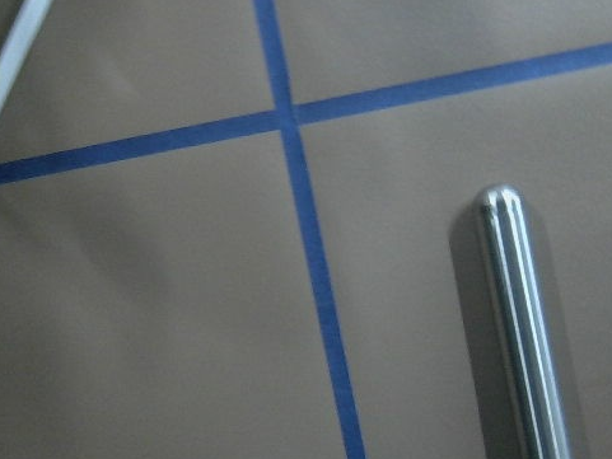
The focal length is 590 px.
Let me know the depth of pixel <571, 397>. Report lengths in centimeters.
Estimated at 28.8 cm.
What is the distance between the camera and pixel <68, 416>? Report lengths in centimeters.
Depth: 30.8 cm.
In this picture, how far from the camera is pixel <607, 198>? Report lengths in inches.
It's about 11.0 in away.
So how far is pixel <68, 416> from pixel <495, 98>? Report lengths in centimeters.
Just about 26.7 cm.
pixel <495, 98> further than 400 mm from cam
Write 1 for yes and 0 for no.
0
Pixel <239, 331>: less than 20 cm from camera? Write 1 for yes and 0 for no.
0
